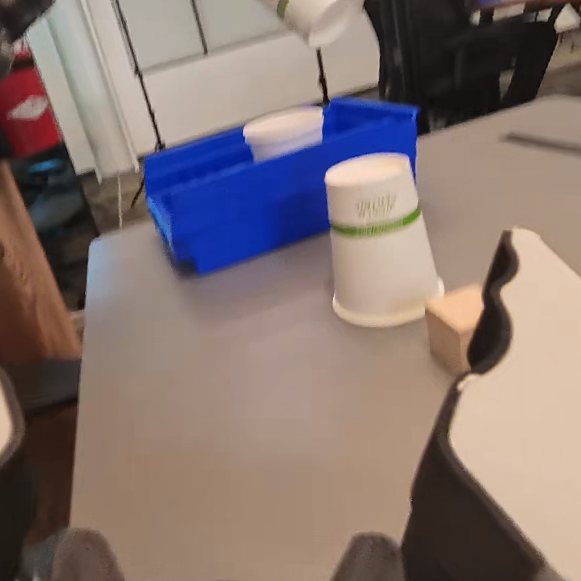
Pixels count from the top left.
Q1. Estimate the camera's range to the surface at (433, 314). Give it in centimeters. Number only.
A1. 37.3

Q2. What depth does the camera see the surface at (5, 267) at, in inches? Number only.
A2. 30.1

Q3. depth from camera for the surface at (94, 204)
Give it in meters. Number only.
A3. 4.025

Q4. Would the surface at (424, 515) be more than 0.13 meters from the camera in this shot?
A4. no

